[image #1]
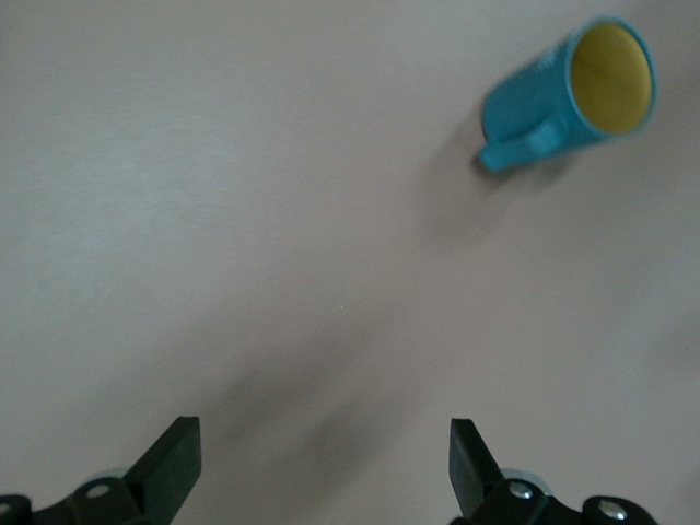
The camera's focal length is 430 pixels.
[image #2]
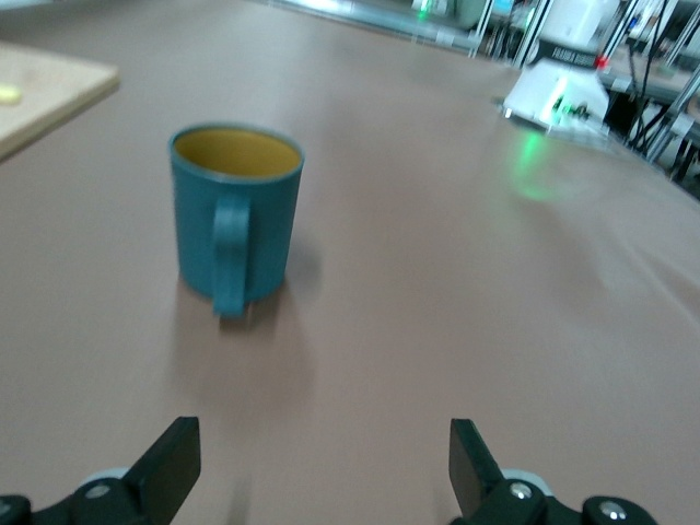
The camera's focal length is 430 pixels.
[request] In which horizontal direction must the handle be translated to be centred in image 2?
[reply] Right.
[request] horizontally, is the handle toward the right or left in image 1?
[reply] Right.
